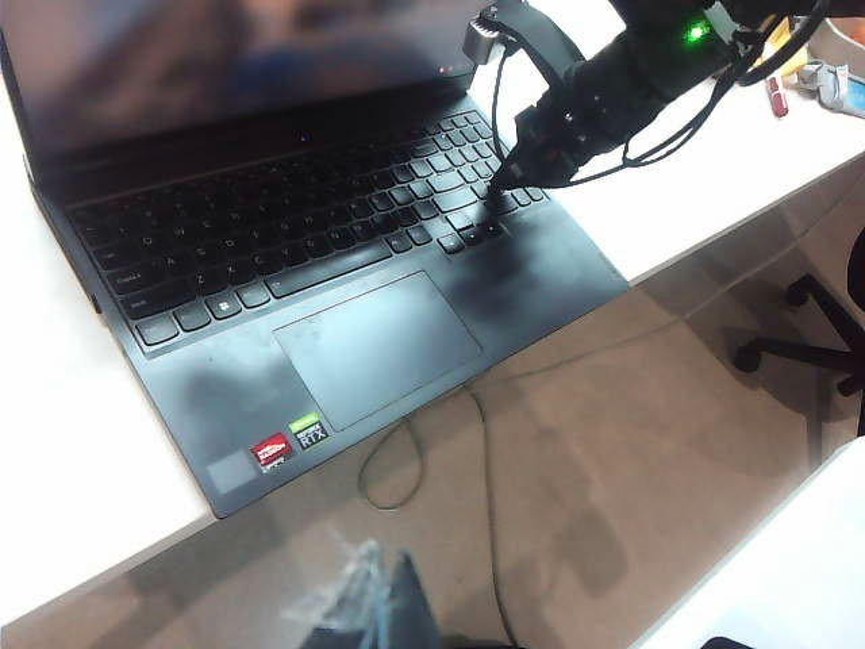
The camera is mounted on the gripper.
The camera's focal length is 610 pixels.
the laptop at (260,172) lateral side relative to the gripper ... left
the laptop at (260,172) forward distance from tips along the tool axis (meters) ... 0.369
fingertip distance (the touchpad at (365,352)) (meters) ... 0.299
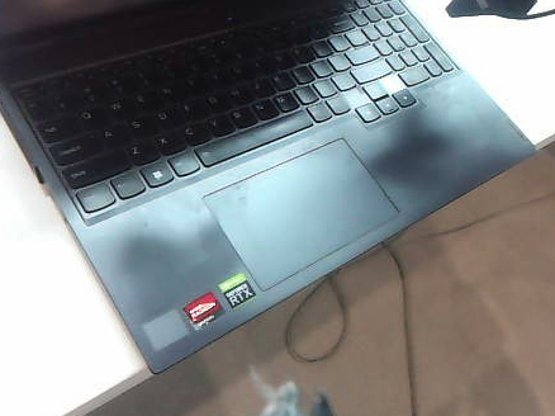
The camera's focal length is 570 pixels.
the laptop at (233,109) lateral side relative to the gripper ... left
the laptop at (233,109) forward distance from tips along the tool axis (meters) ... 0.332
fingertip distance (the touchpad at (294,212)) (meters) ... 0.303
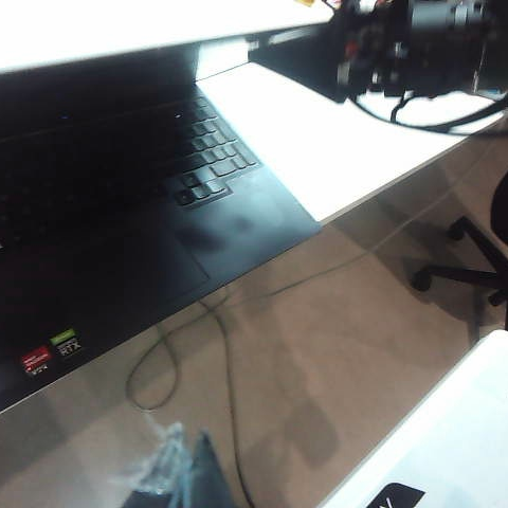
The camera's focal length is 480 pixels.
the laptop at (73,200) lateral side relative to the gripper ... left
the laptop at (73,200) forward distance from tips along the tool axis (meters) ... 0.325
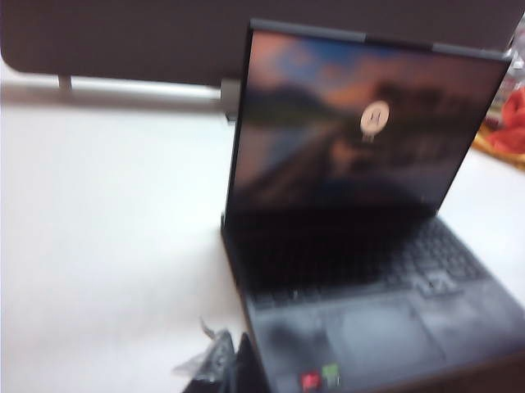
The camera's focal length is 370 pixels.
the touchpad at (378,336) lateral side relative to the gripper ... right
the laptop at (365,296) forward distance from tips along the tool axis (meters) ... 0.268
